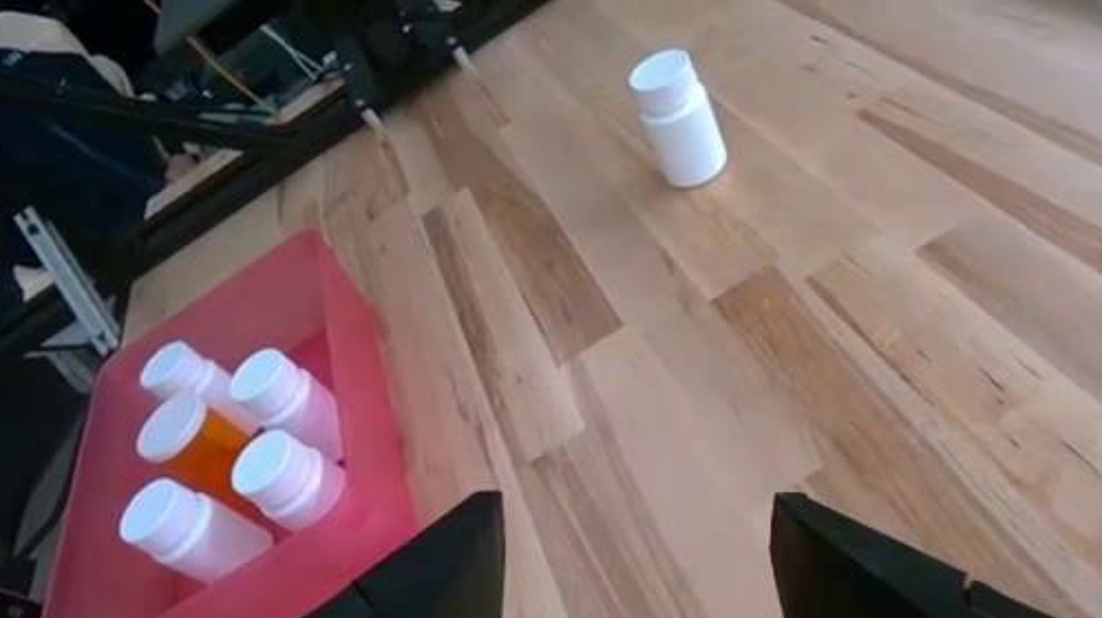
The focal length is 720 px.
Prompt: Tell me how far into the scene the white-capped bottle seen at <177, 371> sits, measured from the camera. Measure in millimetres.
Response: 427 millimetres

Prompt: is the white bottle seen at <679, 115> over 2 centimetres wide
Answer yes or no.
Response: Yes

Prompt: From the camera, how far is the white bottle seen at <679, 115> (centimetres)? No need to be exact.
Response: 40 centimetres

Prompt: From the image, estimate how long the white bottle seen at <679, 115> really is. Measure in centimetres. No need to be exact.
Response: 8 centimetres

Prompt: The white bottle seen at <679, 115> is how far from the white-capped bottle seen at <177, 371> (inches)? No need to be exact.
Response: 13 inches

